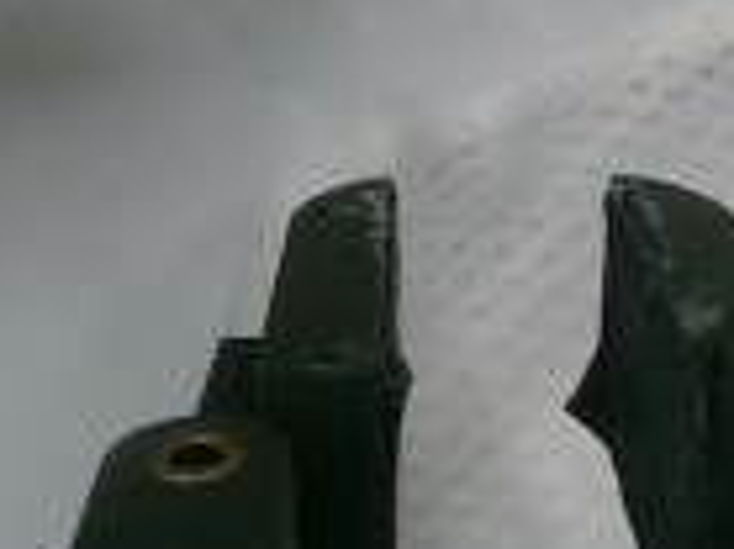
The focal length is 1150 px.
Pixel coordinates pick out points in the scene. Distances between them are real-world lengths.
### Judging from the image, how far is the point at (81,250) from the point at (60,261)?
5 millimetres

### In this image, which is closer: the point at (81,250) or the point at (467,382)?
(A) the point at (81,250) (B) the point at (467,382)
(B) the point at (467,382)

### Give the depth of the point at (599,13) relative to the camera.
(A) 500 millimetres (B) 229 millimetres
(B) 229 millimetres

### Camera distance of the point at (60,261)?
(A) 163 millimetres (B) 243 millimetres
(B) 243 millimetres

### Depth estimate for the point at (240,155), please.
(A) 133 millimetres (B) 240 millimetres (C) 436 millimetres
(B) 240 millimetres

